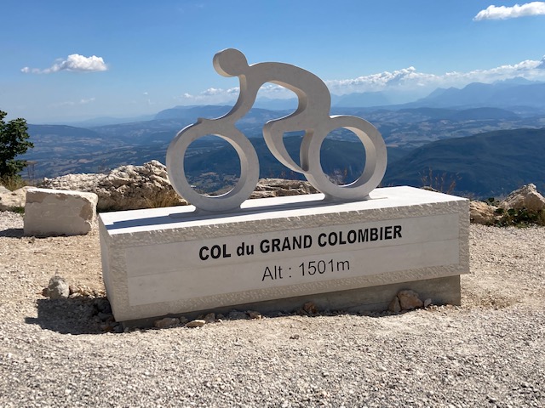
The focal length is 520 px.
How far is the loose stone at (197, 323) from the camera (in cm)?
563.7
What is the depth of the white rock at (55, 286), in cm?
648.8
